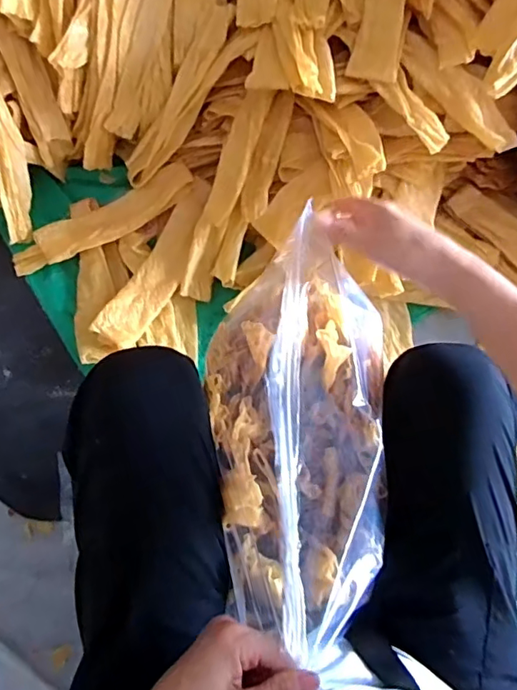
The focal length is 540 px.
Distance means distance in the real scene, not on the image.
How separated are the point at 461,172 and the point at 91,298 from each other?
645 mm

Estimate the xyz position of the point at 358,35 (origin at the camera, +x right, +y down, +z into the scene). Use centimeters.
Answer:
(14.4, -44.3, 76.8)

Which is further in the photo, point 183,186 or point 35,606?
point 183,186

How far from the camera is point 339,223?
447 mm

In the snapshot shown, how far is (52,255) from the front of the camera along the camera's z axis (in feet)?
2.93

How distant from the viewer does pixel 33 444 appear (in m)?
0.84

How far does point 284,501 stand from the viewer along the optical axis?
40.9 centimetres

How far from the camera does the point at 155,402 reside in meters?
0.46

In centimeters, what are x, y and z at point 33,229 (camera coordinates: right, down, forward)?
(-38.9, -20.0, 92.8)

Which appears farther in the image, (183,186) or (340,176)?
(183,186)

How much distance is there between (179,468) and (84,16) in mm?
711

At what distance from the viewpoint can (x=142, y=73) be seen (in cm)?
86.6

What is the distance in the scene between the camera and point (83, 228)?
912mm

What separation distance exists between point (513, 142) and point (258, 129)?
1.212 feet

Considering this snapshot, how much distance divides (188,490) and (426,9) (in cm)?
73.3

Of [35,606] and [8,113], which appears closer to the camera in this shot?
[35,606]

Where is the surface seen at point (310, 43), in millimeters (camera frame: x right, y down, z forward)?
(74, -424, 754)

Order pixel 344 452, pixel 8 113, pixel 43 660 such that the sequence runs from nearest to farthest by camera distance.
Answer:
1. pixel 344 452
2. pixel 43 660
3. pixel 8 113

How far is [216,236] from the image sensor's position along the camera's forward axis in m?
0.89

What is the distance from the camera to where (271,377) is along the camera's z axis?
471 mm

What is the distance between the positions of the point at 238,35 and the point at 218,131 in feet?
0.48

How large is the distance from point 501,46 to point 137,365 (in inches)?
24.44

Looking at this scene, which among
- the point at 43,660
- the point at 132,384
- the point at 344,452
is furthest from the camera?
the point at 43,660
